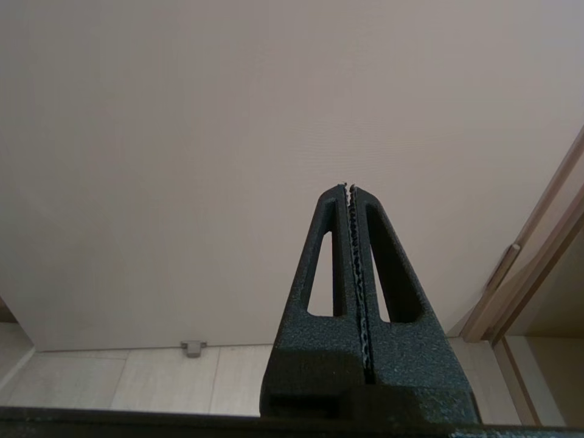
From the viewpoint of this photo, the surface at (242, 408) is 786 mm away.
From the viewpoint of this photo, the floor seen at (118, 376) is 827 mm away.
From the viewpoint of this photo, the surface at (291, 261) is 685 mm away.
